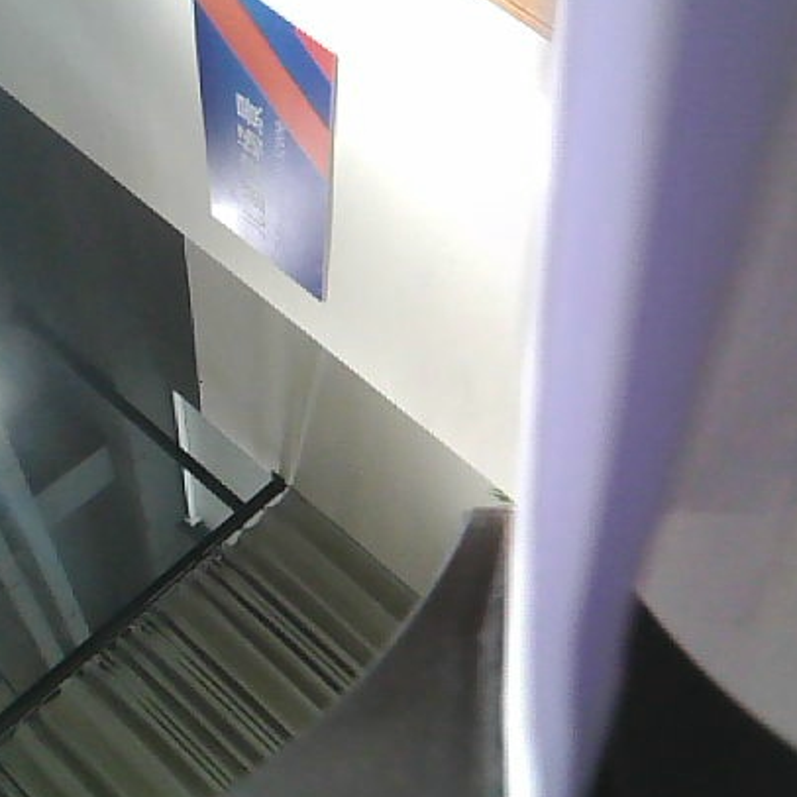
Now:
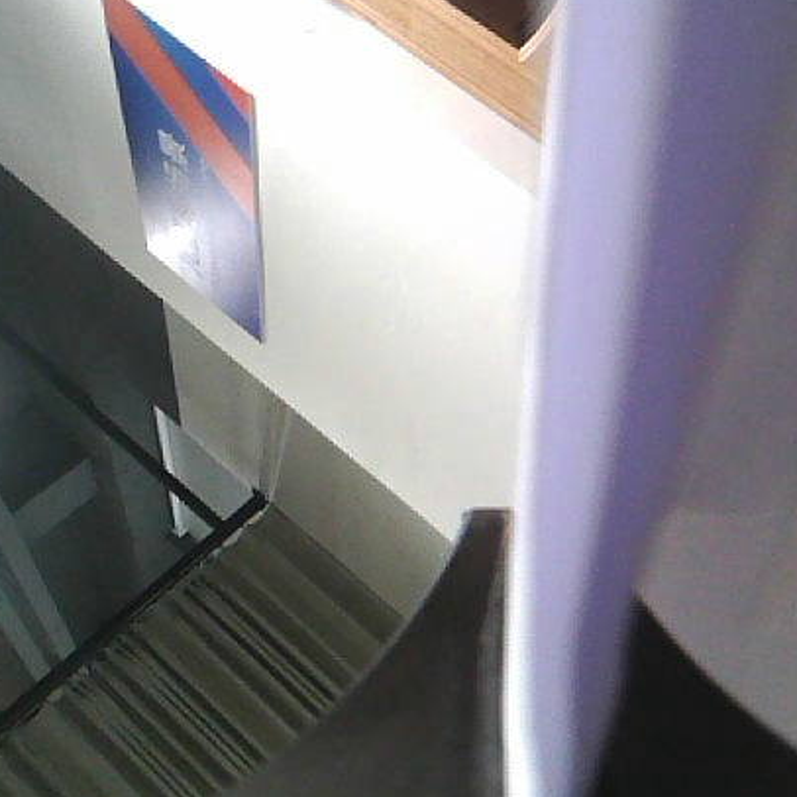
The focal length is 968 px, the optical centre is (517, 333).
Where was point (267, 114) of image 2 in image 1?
[348, 74]
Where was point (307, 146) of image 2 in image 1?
[387, 103]
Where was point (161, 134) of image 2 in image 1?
[239, 98]
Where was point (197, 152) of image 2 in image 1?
[274, 114]
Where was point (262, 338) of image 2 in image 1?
[322, 296]
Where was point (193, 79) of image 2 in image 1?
[276, 42]
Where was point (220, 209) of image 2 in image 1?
[293, 170]
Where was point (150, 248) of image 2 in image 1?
[213, 211]
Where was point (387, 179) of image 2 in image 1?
[466, 131]
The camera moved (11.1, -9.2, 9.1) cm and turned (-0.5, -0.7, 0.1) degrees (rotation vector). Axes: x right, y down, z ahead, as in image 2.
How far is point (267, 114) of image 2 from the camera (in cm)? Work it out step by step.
Match in image 1: (348, 74)
Lens distortion: small
With the camera's turn undone = (348, 74) rotated by (0.5, 0.7, -0.1) degrees = (359, 66)
Disparity in x = 359 − 267 = 92 px
Pixels from centre = 359 − 517 = -158 px
Depth = (focal length × move right − pixels from centre × move ahead) / disparity = (968 × 11.1 − (-158) × 9.1) / 92 = (10744.8 − (-1437.8)) / 92 = 12182.6 / 92 = 132.4 cm
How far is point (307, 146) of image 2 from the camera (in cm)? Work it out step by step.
Match in image 1: (387, 103)
Lens distortion: small
With the camera's turn undone = (387, 103) rotated by (0.5, 0.7, -0.1) degrees = (398, 95)
Disparity in x = 398 − 307 = 91 px
Pixels from centre = 398 − 517 = -119 px
Depth = (focal length × move right − pixels from centre × move ahead) / disparity = (968 × 11.1 − (-119) × 9.1) / 91 = (10744.8 − (-1082.9)) / 91 = 11827.7 / 91 = 130.0 cm
